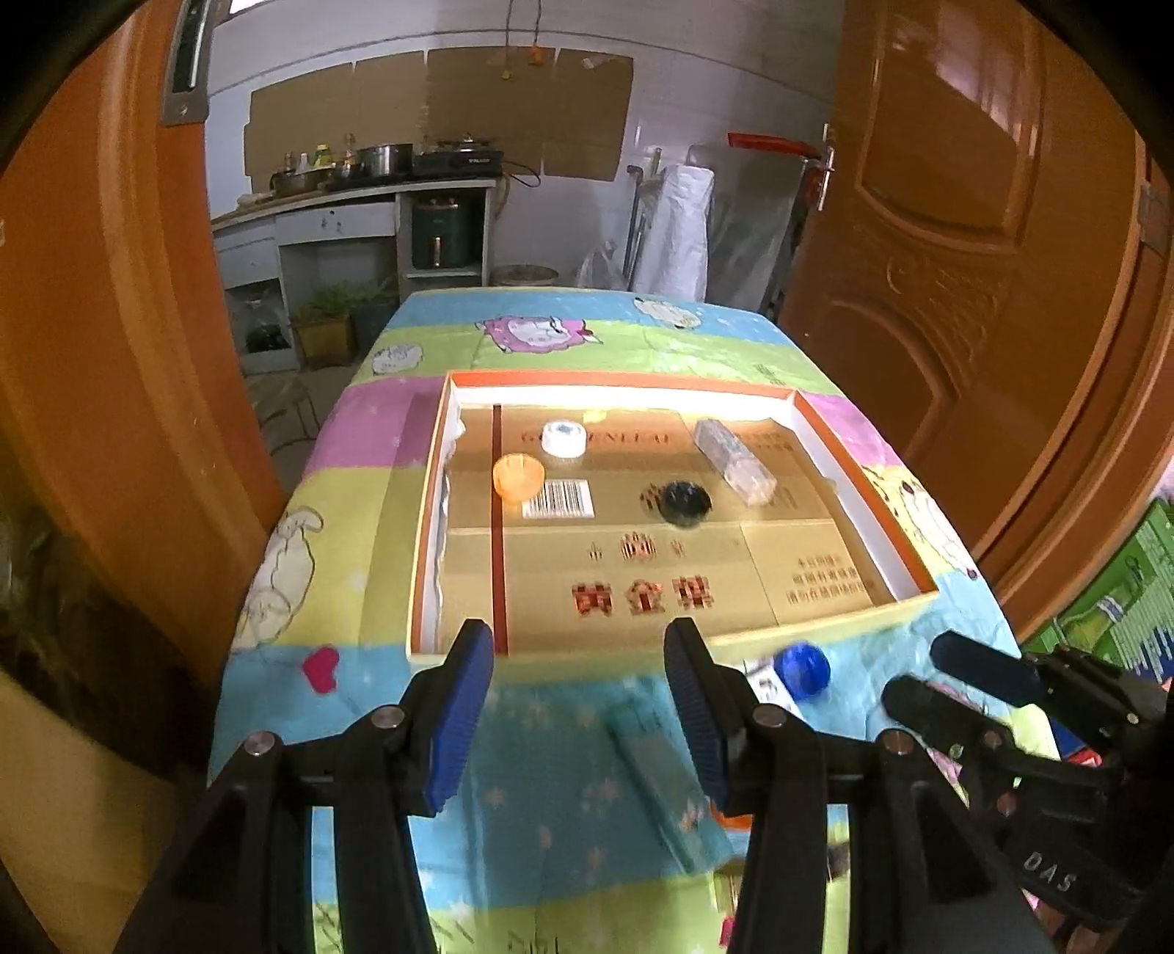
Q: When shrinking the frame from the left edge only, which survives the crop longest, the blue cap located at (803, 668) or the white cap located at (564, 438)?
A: The blue cap
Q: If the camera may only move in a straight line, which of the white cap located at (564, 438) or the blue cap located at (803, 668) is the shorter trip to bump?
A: The blue cap
